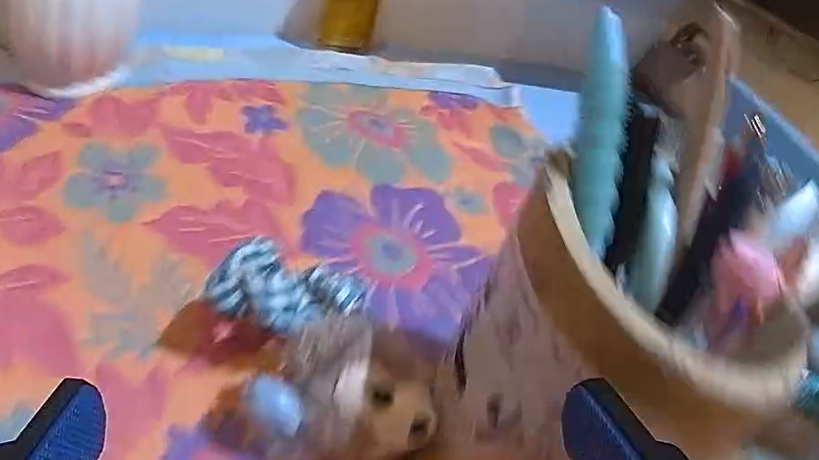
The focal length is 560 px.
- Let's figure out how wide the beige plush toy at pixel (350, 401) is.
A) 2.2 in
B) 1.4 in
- A
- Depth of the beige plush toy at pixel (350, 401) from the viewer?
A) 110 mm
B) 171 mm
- B
